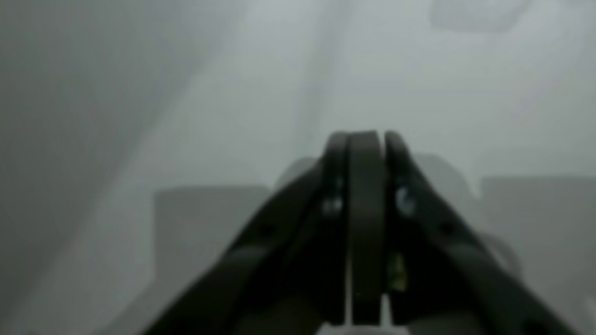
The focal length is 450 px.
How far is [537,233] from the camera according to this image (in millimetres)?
157

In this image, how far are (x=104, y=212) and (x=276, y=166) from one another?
0.258 feet

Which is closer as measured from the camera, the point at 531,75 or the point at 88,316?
the point at 531,75

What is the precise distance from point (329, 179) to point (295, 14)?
0.086 m

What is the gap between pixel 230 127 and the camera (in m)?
0.178

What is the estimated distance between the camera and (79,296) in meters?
0.215

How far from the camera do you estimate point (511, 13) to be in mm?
143

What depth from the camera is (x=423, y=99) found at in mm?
156

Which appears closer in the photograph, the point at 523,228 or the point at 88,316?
the point at 523,228

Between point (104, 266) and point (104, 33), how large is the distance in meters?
0.098

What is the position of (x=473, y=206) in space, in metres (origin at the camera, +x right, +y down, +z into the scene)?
(0.066, 0.015, 0.160)

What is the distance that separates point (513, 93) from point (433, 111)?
2.8 cm

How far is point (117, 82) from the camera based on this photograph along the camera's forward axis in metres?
0.185

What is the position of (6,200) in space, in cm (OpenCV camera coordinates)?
(-12.2, 1.4, 20.9)

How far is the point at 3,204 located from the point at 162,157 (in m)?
0.077

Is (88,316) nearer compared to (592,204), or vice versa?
(592,204)

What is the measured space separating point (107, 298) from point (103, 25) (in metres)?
0.116

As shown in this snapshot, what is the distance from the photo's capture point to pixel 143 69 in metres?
0.181

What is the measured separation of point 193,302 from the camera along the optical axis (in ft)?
0.230

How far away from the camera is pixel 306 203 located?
0.091m

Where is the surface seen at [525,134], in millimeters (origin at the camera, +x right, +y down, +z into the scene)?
(81, -12, 150)
